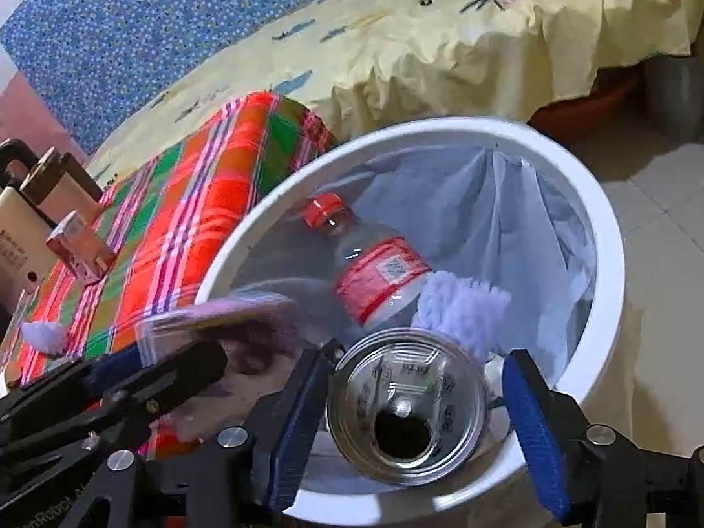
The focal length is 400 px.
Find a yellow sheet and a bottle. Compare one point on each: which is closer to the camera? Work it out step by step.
Yellow sheet: pixel (369, 55), depth: about 61.0 cm
Bottle: pixel (380, 276), depth: about 23.7 cm
Depths: 23.7 < 61.0
Closer to the camera: bottle
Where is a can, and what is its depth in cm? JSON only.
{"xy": [408, 396], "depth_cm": 11.6}
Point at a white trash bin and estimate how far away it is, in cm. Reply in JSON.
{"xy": [412, 519], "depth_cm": 11.3}
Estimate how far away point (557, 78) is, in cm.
61.0
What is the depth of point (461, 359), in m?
0.118
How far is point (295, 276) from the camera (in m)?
0.290
